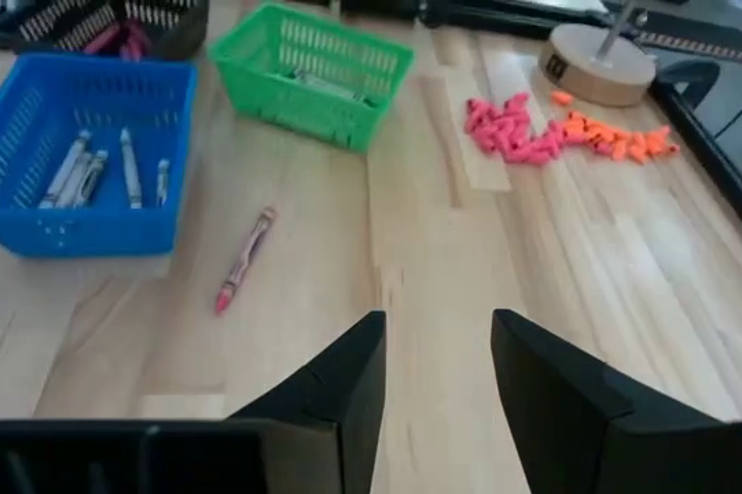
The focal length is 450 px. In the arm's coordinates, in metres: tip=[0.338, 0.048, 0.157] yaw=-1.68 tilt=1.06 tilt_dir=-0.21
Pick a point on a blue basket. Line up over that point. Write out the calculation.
Blue basket: at (68, 93)
Going straight down, the gripper lands at: (360, 483)
Offset right in the image ≈ -0.241 m
Offset up in the image ≈ 0.243 m
Image right, in the arm's axes = (cos(yaw), sin(yaw)) = (cos(-1.68), sin(-1.68)) = (-0.109, -0.994)
Image up, in the arm's axes = (-sin(yaw), cos(yaw)) = (0.994, -0.109)
Move = offset right · image right + offset up · image up = -0.241 · (-0.109, -0.994) + 0.243 · (0.994, -0.109) = (0.268, 0.213) m
New position = tip + move = (0.338, 0.048) + (0.268, 0.213) = (0.606, 0.261) m
Length of the move = √(0.268² + 0.213²) = 0.342 m
Already lined up (within 0.02 m)? 0.342 ≥ 0.02, so no
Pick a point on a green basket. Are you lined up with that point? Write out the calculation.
Green basket: at (312, 73)
Going straight down, the gripper lands at: (360, 483)
Offset right in the image ≈ -0.074 m
Offset up in the image ≈ 0.367 m
Image right, in the arm's axes = (cos(yaw), sin(yaw)) = (cos(-1.68), sin(-1.68)) = (-0.109, -0.994)
Image up, in the arm's axes = (-sin(yaw), cos(yaw)) = (0.994, -0.109)
Move = offset right · image right + offset up · image up = -0.074 · (-0.109, -0.994) + 0.367 · (0.994, -0.109) = (0.373, 0.034) m
New position = tip + move = (0.338, 0.048) + (0.373, 0.034) = (0.711, 0.082) m
Length of the move = √(0.373² + 0.034²) = 0.375 m
Lined up (within 0.02 m)? 0.375 ≥ 0.02, so no
